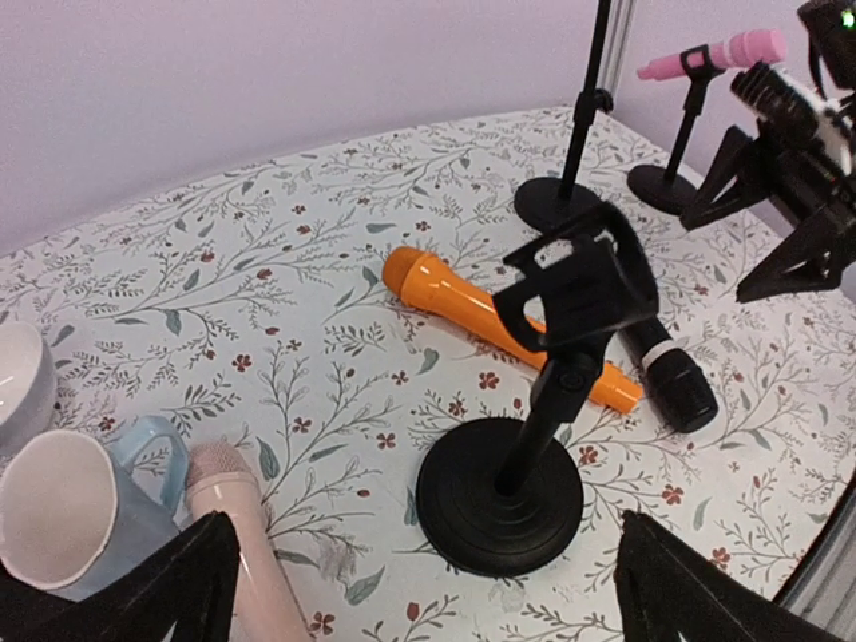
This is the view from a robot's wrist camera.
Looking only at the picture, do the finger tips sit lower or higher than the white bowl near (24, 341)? lower
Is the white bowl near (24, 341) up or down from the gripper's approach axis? down
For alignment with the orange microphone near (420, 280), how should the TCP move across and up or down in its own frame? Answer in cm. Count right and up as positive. -0.4, -4.2
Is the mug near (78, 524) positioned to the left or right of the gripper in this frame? left
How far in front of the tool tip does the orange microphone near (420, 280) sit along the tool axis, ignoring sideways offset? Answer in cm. 27.3
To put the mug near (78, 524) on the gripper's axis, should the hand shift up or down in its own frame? down
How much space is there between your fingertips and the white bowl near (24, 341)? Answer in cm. 38.3
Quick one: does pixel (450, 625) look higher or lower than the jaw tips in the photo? lower
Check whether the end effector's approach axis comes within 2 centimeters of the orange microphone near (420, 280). no
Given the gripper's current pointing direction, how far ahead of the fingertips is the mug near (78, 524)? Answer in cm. 5.3
